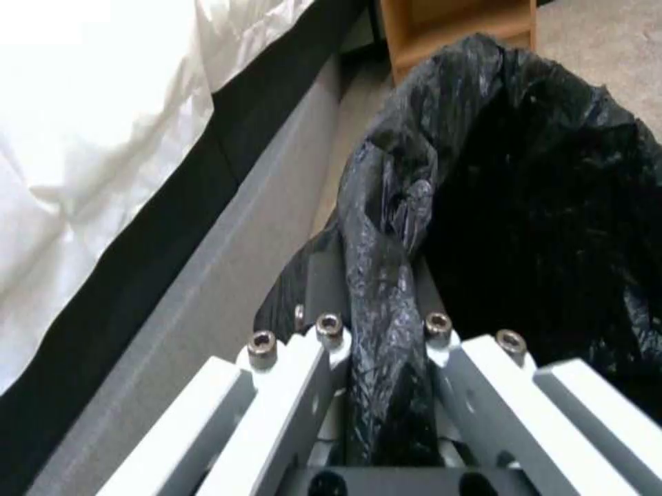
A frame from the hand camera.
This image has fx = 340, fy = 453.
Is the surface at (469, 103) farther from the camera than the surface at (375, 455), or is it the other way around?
The surface at (469, 103)
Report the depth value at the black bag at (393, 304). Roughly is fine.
98 mm
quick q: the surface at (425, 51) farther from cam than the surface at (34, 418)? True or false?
True
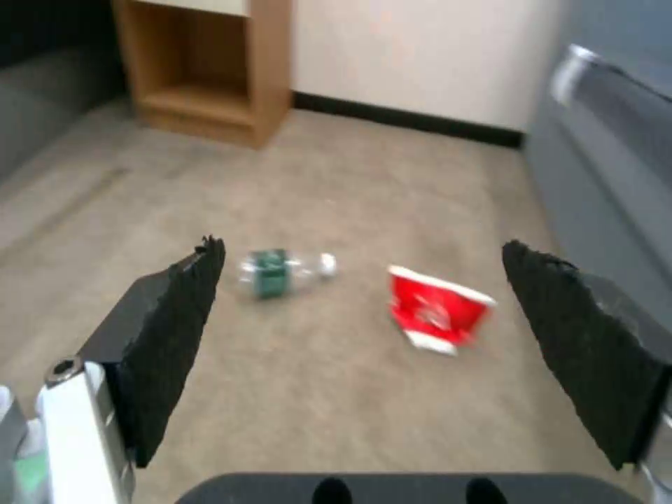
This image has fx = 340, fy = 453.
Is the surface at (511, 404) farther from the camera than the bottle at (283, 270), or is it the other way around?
The bottle at (283, 270)
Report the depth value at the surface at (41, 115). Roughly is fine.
907 mm
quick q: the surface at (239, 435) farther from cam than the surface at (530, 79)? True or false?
False
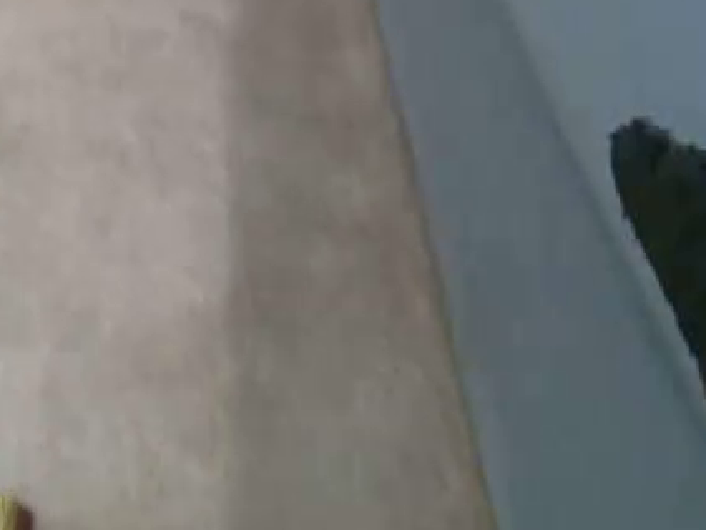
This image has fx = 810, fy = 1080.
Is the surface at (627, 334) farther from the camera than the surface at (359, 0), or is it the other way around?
The surface at (359, 0)
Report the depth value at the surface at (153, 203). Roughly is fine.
528 mm
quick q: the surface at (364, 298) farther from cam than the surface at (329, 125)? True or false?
False
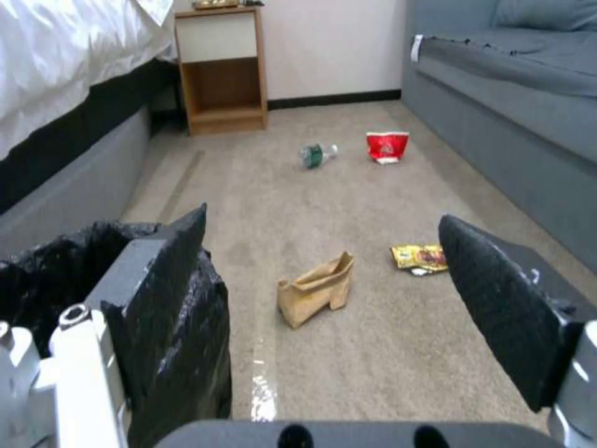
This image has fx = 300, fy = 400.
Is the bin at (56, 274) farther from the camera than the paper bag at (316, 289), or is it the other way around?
The paper bag
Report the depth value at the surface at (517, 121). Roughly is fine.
818 mm
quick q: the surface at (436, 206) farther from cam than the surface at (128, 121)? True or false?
False
